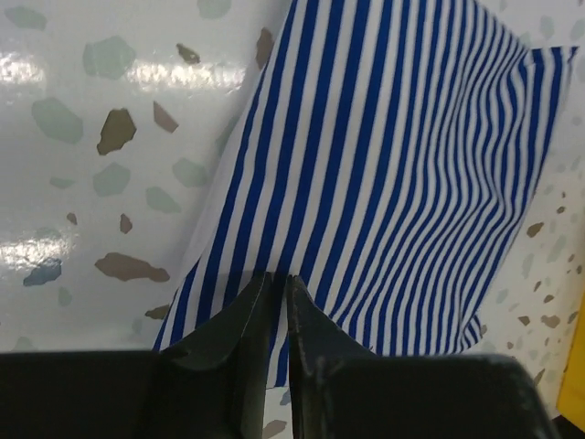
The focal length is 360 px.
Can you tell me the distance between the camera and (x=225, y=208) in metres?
0.155

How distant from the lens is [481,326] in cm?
27.6

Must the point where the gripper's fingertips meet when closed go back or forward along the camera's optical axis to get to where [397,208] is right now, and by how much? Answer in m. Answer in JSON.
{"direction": "forward", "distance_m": 0.041}

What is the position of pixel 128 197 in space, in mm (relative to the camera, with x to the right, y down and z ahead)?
(-73, -11, 152)

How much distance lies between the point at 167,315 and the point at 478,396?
15.9 cm

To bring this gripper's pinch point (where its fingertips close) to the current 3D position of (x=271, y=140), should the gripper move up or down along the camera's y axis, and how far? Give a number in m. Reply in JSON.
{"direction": "up", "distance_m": 0.060}

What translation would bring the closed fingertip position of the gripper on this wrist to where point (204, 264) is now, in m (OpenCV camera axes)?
(-0.033, -0.006, 0.009)

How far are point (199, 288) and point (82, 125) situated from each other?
8.2 centimetres

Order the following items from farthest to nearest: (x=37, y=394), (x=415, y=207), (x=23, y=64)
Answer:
(x=415, y=207) > (x=23, y=64) > (x=37, y=394)

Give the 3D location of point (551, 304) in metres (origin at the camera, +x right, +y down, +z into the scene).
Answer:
(0.222, 0.072, 0.309)

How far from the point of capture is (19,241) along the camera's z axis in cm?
14.0

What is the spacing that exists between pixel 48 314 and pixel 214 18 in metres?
0.144

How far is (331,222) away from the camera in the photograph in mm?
172

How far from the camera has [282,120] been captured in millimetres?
154

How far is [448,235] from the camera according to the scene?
0.212 meters

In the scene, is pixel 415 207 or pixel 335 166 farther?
pixel 415 207

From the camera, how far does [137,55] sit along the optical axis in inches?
5.54

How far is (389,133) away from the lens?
174 millimetres

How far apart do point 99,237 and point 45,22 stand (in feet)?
0.269

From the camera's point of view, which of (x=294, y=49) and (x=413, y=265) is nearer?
(x=294, y=49)

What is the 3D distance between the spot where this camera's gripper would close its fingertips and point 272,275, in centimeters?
1.6

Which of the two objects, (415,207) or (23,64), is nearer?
(23,64)

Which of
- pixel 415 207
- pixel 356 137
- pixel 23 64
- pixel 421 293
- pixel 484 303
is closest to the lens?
pixel 23 64

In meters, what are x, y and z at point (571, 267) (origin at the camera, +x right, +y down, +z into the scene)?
(0.239, 0.039, 0.308)

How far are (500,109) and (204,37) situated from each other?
16.9cm

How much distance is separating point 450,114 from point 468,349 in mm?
191

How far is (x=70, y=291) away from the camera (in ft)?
0.498
